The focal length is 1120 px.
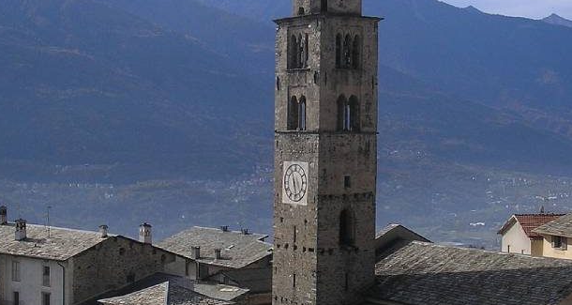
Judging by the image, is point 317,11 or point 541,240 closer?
point 317,11

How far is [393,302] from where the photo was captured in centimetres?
4856

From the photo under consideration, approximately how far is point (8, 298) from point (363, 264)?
22892mm

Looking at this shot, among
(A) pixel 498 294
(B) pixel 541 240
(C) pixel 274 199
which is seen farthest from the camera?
(B) pixel 541 240

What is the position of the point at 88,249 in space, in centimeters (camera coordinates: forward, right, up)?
(6006, -1054, -516)

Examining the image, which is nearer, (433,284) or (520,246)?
(433,284)

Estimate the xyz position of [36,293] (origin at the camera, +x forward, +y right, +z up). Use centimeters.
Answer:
(6143, -1364, -768)

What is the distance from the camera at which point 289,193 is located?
5117cm

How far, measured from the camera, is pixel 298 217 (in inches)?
1993

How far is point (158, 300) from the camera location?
49.5 m

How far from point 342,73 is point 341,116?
6.42ft

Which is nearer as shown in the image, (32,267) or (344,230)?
(344,230)

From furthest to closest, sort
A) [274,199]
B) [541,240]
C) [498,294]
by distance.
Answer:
[541,240]
[274,199]
[498,294]

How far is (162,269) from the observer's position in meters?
63.8

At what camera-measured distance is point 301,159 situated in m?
50.5

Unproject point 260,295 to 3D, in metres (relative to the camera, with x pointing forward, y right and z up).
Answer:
(60.40, -1.39, -7.68)

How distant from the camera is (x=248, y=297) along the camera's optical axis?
192ft

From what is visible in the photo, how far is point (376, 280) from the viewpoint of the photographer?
2018 inches

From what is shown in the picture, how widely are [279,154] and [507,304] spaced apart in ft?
44.1

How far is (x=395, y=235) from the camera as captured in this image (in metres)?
55.6

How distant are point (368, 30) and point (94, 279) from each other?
20981 mm

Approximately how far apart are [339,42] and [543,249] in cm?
2486

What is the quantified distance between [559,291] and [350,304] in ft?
35.3
